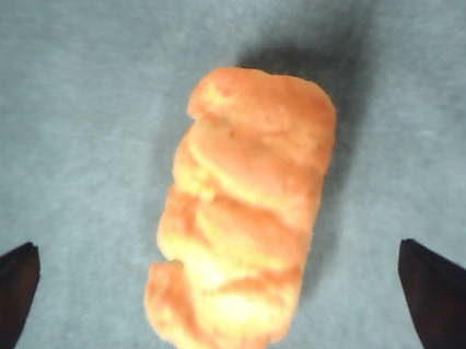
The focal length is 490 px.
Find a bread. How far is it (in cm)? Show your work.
Pixel: (242, 213)
Edges: (166, 201), (311, 235)
Size in the image = sqrt((311 - 166)^2 + (235 - 201)^2) = 149 px
True size ≈ 5.3 cm
Depth = focal length * true size / size in the image = 490 * 5.3 / 149 = 17.4 cm
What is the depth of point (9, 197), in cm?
25.2
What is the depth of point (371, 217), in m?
0.193
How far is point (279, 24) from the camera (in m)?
0.202
